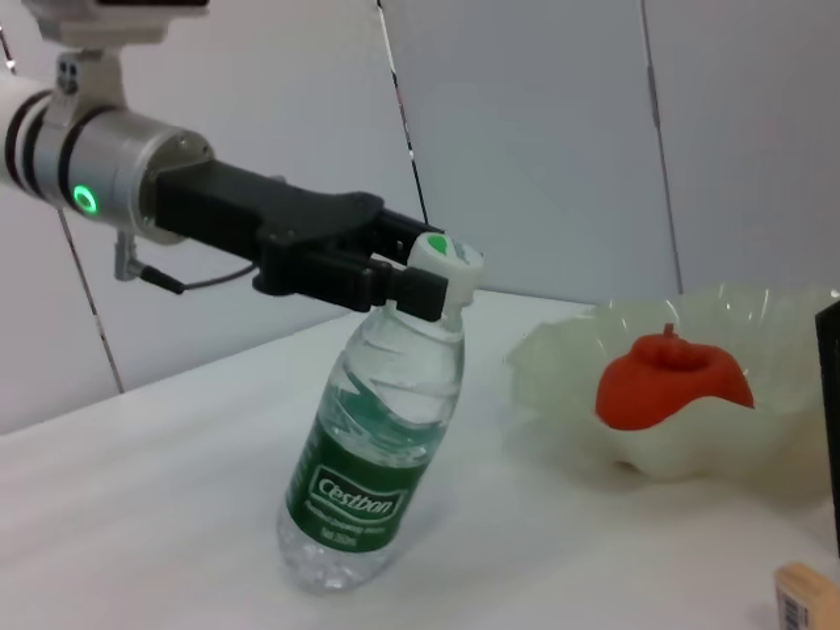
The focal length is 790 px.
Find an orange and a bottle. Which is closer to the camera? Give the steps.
Orange: pixel (670, 381), depth ≈ 43.1 cm
Bottle: pixel (374, 448), depth ≈ 34.8 cm
Depths: 34.8 < 43.1
Closer: bottle
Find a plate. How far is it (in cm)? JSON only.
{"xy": [735, 453], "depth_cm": 39.8}
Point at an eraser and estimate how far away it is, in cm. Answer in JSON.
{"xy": [803, 597], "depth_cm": 27.7}
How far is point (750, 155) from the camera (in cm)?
57.8
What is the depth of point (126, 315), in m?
0.849
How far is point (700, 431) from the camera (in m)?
0.388
